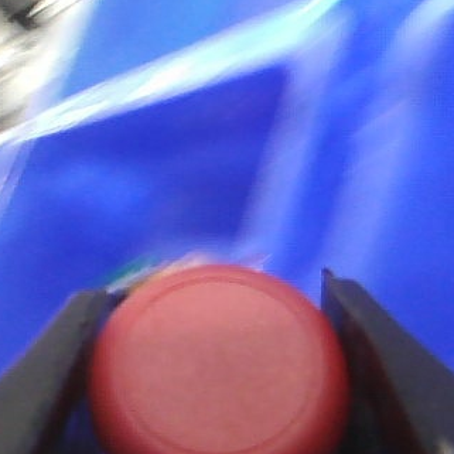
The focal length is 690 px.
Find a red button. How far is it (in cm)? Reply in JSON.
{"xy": [221, 385], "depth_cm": 9.2}
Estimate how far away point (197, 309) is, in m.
0.10
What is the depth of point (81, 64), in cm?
69.5
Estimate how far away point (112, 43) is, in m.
0.71
